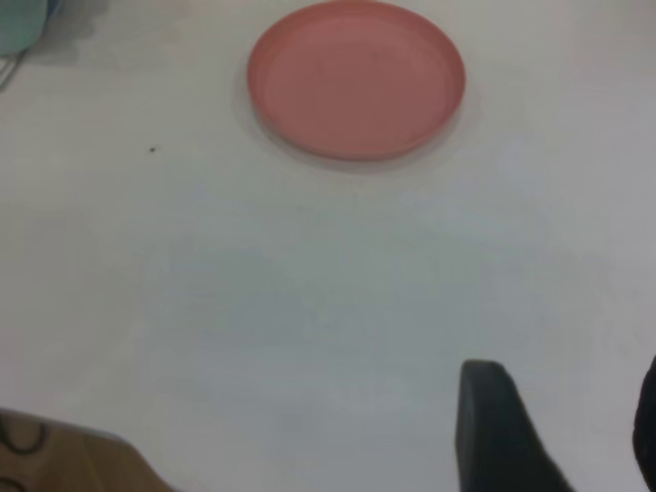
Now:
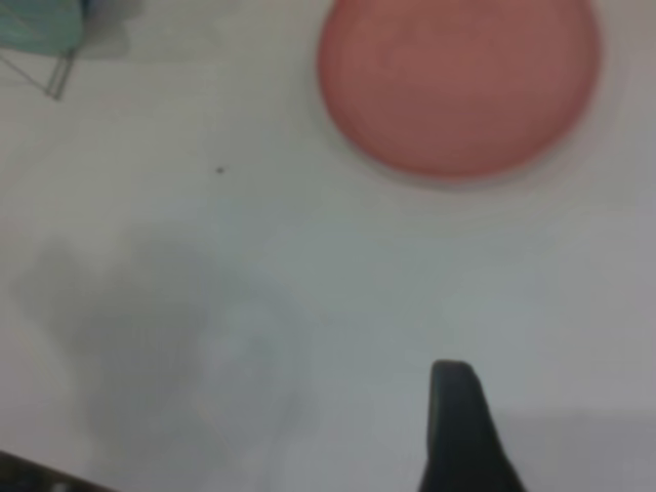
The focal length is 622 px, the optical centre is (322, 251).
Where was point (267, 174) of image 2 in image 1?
[198, 156]
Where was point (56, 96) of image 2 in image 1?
[1, 89]
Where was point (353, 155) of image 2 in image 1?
[274, 145]
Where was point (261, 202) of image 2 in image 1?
[192, 176]
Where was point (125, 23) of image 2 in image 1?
[75, 40]
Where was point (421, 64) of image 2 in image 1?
[330, 86]
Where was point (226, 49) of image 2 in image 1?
[166, 65]
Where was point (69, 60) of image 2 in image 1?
[17, 63]
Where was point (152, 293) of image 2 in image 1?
[81, 244]
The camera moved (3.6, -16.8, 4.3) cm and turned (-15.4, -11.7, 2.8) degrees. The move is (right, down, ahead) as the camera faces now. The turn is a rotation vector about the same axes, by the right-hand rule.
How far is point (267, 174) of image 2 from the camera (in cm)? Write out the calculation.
In image 1: (198, 156)
Lens distortion: small
Without the rotation = (198, 156) rotated by (15.4, 11.7, -2.8) degrees = (314, -20)
Shift in y = -20 − 174 = -194 px
Pixels from centre = -20 − 251 = -271 px
Depth = (focal length × move down − pixels from centre × move ahead) / shift = (622 × (-16.8) − (-271) × 4.3) / (-194) = (-10449.6 − (-1165.3)) / (-194) = -9284.3 / (-194) = 47.9 cm
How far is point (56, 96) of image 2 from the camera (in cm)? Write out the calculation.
In image 1: (1, 89)
Lens distortion: small
Without the rotation = (1, 89) rotated by (15.4, 11.7, -2.8) degrees = (113, -71)
Shift in y = -71 − 96 = -167 px
Pixels from centre = -71 − 251 = -322 px
Depth = (focal length × move down − pixels from centre × move ahead) / shift = (622 × (-16.8) − (-322) × 4.3) / (-167) = (-10449.6 − (-1384.6)) / (-167) = -9065 / (-167) = 54.3 cm
